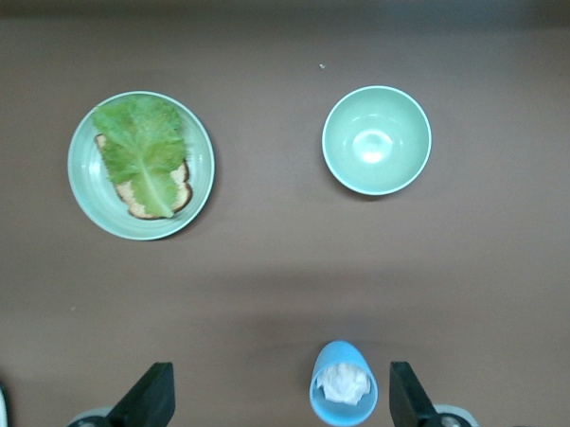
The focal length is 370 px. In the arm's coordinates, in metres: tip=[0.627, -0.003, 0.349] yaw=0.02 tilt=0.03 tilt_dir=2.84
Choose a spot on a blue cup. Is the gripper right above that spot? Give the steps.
Blue cup: at (337, 414)
Where the gripper would land: (306, 255)
Offset right in the image ≈ 0.037 m
Offset up in the image ≈ -0.180 m
Image right, in the arm's axes = (cos(yaw), sin(yaw)) = (cos(0.02), sin(0.02)) = (1.000, 0.020)
Image up, in the arm's axes = (-sin(yaw), cos(yaw)) = (-0.020, 1.000)
Move = offset right × image right + offset up × image up = 0.037 × (1.000, 0.020) + (-0.180) × (-0.020, 1.000) = (0.041, -0.179) m
New position = tip + move = (0.627, -0.003) + (0.041, -0.179) = (0.668, -0.182) m
Length of the move = √(0.041² + (-0.179)²) = 0.184 m
Lined up (within 0.02 m)? 0.184 ≥ 0.02, so no
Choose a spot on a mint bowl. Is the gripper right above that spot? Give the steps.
Mint bowl: at (377, 130)
Where the gripper would land: (306, 255)
Offset right in the image ≈ 0.098 m
Offset up in the image ≈ 0.170 m
Image right, in the arm's axes = (cos(yaw), sin(yaw)) = (cos(0.02), sin(0.02)) = (1.000, 0.020)
Image up, in the arm's axes = (-sin(yaw), cos(yaw)) = (-0.020, 1.000)
Move = offset right × image right + offset up × image up = 0.098 × (1.000, 0.020) + 0.170 × (-0.020, 1.000) = (0.095, 0.172) m
New position = tip + move = (0.627, -0.003) + (0.095, 0.172) = (0.722, 0.169) m
Length of the move = √(0.095² + 0.172²) = 0.196 m
Lined up (within 0.02 m)? 0.196 ≥ 0.02, so no
